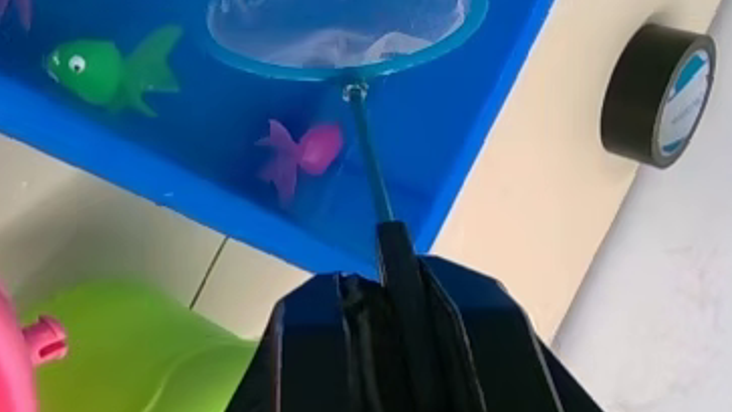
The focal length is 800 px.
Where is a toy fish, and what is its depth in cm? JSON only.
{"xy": [315, 152], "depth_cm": 26.2}
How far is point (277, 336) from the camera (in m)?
0.07
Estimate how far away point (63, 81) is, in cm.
20.2
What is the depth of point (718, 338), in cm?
60.3
